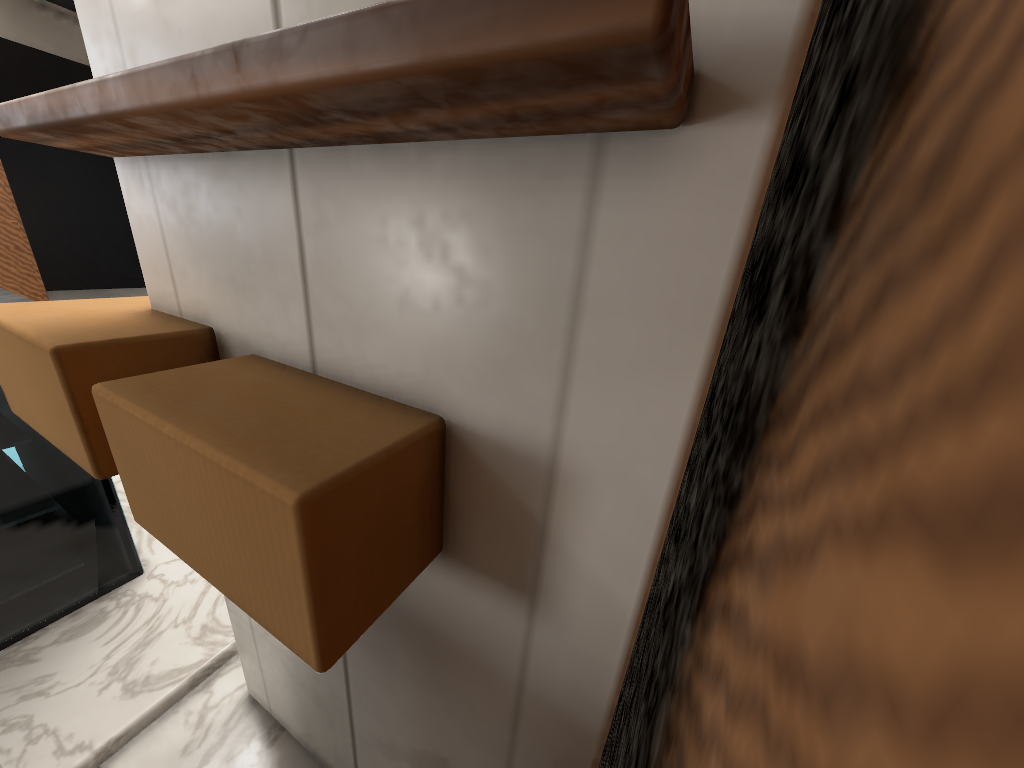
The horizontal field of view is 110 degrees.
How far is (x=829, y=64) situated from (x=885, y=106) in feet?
1.098

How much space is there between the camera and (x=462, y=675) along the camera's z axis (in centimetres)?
45.6

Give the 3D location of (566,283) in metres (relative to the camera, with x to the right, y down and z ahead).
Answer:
(0.039, -0.072, 0.262)

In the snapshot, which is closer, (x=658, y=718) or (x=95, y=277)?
(x=658, y=718)

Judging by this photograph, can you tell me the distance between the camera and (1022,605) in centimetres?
7.0

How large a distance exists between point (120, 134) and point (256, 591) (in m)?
0.455

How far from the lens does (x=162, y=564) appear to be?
46.52 inches

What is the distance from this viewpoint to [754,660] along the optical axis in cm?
19.1

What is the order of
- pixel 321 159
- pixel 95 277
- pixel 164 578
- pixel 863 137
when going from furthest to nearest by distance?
pixel 95 277
pixel 164 578
pixel 321 159
pixel 863 137

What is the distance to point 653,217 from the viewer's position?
226mm

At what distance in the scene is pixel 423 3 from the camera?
0.516ft

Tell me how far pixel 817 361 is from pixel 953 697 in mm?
177

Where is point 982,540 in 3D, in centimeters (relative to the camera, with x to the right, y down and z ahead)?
(10.6, 3.5, 8.2)

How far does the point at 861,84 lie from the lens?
0.271m

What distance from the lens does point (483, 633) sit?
414mm

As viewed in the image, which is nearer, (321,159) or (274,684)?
(321,159)

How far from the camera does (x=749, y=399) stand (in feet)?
1.246

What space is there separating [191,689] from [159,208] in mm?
1119

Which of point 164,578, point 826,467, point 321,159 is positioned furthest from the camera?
point 164,578

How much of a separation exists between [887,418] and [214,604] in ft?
4.993

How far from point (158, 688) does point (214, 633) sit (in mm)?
138

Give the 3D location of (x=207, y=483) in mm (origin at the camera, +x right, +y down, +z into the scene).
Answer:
(-236, 77, 282)
